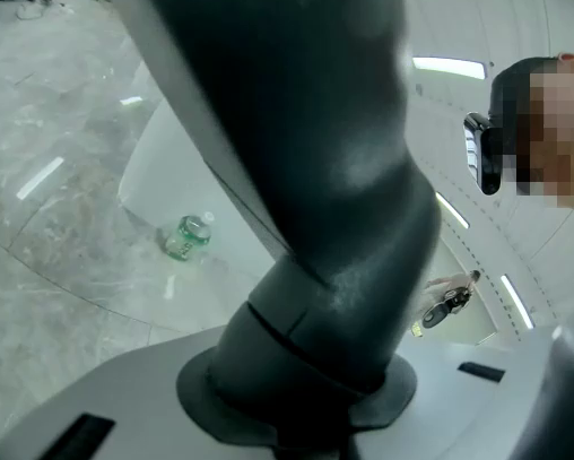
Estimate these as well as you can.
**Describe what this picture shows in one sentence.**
A wide-angle view shows a dark robot arm rising from a pale base, with a clear and green plastic bottle near a white surface, a shiny marbled floor on the left, and a person with a blurred face at the right edge.

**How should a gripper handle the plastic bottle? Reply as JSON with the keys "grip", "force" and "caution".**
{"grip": "close around the sides of the bottle's body", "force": "gentle but firm", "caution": "avoid squeezing hard, as thin plastic can crumple"}

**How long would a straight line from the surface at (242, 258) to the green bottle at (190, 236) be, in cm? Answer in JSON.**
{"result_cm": 26.3}

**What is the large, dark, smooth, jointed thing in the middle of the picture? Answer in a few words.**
A robot arm

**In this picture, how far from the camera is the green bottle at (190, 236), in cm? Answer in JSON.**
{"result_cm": 44.3}

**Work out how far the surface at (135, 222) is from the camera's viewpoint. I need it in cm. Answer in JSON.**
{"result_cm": 43.8}

